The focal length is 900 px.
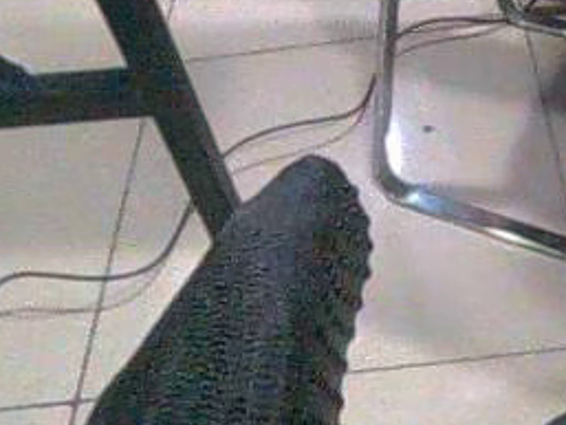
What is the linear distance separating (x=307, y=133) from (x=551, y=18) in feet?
1.225

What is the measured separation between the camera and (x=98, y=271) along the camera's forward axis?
1.078 meters

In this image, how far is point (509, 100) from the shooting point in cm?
111.1

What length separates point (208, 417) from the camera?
0.065 meters

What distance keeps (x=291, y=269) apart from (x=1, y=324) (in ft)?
3.412

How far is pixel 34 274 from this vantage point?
3.599ft

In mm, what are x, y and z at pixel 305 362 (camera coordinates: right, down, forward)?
(2, 12, 72)

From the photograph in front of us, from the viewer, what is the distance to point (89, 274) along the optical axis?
107.8 cm

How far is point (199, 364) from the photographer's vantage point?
0.224 feet

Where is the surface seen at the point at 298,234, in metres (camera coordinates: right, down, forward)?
(0.001, 0.002, 0.081)

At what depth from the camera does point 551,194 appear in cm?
100.3

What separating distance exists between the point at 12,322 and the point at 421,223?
1.521 ft

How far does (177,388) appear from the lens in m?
0.067

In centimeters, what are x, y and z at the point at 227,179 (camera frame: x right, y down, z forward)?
(-3.8, -2.4, 64.1)

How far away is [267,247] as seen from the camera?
7.9cm
